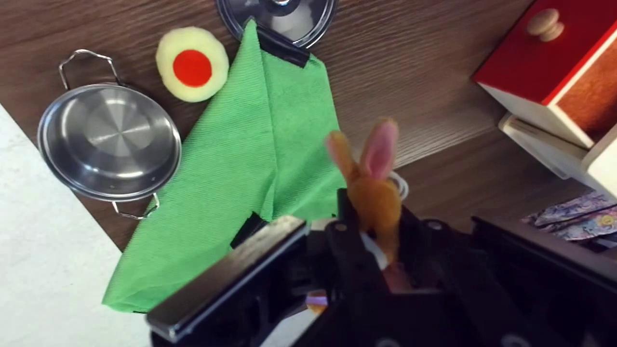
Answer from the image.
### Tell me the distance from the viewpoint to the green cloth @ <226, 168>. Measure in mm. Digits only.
326

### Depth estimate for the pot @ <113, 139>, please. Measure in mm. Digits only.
289

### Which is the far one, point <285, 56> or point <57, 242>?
point <57, 242>

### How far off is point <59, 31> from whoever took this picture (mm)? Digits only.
254

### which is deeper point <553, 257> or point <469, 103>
point <469, 103>

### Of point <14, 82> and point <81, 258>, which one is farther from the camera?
point <81, 258>

